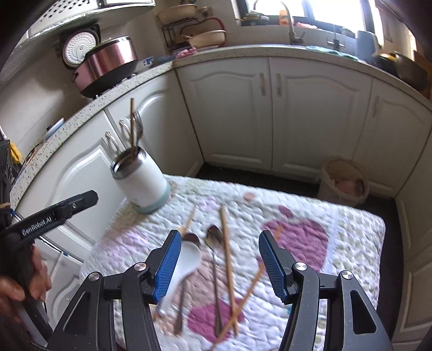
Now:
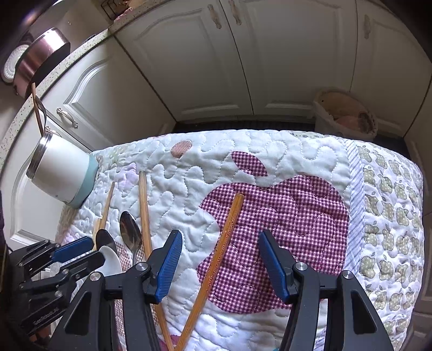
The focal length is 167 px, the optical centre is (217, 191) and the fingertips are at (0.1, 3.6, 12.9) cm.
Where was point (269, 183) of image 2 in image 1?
[294, 222]
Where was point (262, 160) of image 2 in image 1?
[292, 211]
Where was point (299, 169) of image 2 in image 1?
[307, 217]
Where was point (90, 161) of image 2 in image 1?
[166, 183]
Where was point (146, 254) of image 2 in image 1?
[227, 251]
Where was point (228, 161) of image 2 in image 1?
[275, 208]
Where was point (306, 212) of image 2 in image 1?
[309, 236]
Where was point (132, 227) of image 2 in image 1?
[219, 235]
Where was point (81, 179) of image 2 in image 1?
[160, 194]
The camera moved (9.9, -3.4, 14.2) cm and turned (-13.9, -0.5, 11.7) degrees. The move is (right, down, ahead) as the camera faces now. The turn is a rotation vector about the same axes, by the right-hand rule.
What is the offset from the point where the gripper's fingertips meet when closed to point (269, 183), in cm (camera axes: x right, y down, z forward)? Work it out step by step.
Same point in image 1: (294, 222)
Lens distortion: too large to triangulate
Depth by eye ≈ 13.3 cm
Right of the camera ≈ 4.3 cm
Down from the camera ≈ -0.6 cm
Offset = (right, down, depth) − fingertips = (4.3, -0.6, 13.3) − (0.1, 3.6, 12.9) = (4.2, -4.2, 0.4) cm
If I closed now, would that point be between the fingertips? no
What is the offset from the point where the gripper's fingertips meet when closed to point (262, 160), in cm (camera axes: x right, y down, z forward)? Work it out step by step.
Same point in image 1: (292, 211)
Lens distortion: too large to triangulate
Depth by eye ≈ 14.0 cm
Right of the camera ≈ 3.9 cm
Down from the camera ≈ -2.7 cm
Offset = (right, down, depth) − fingertips = (3.9, -2.7, 14.0) − (0.1, 3.6, 12.9) = (3.8, -6.3, 1.1) cm
If I closed now, would that point be between the fingertips? no
